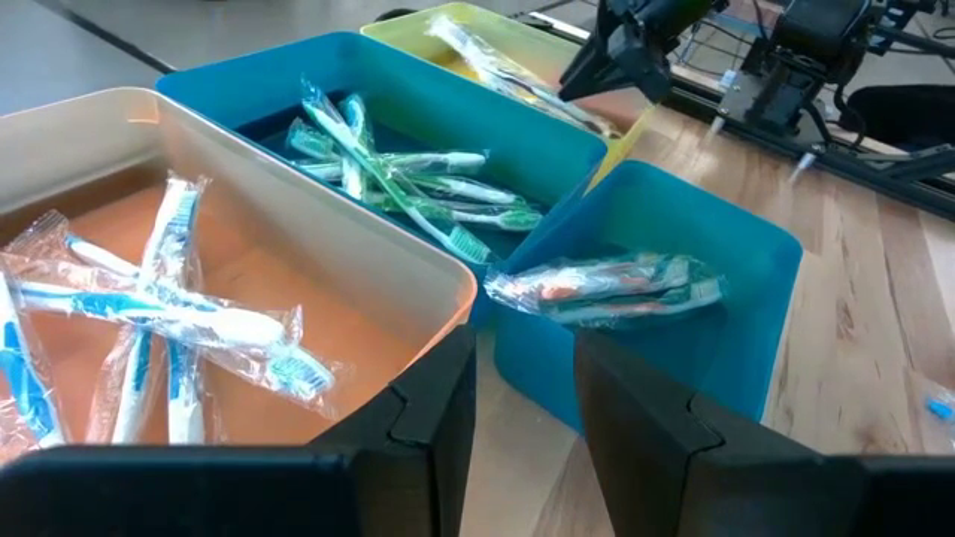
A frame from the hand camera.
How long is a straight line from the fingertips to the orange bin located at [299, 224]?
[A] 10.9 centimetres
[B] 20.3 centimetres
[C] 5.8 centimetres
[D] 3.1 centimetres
[B] 20.3 centimetres
